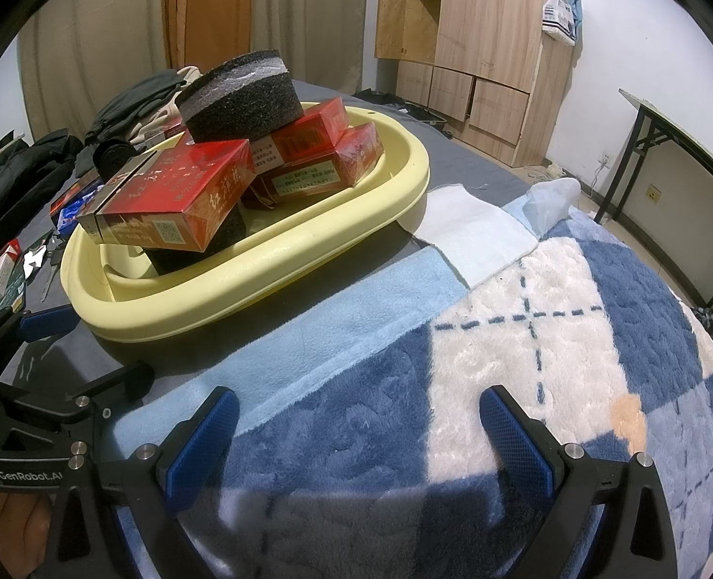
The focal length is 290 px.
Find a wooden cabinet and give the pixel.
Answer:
(474,61)

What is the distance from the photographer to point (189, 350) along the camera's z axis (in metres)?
0.132

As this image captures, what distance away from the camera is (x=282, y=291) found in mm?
156

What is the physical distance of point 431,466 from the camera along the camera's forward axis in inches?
3.48

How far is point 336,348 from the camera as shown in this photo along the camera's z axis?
0.401ft

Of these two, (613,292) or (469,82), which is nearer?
(613,292)

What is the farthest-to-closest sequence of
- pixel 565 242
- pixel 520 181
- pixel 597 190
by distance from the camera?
1. pixel 597 190
2. pixel 520 181
3. pixel 565 242

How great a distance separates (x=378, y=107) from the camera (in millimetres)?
358

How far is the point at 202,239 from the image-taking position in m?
0.112

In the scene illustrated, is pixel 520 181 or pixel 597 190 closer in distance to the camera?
pixel 520 181

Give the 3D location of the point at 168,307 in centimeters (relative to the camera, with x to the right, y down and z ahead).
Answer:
(-8.3, 0.7, 11.3)

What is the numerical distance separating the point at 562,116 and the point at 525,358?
1.971 metres

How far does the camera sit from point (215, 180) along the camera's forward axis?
0.366 feet

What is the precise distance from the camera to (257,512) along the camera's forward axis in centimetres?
7.7

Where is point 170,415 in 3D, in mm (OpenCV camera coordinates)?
(-79, 52, 100)

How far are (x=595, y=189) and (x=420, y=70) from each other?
1339mm

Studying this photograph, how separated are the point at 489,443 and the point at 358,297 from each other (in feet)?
0.280

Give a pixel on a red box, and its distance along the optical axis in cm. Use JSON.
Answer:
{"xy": [179, 199], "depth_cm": 10.2}

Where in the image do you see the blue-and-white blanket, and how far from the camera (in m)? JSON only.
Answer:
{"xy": [522, 342], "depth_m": 0.116}

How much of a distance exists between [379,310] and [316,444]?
6.4 cm
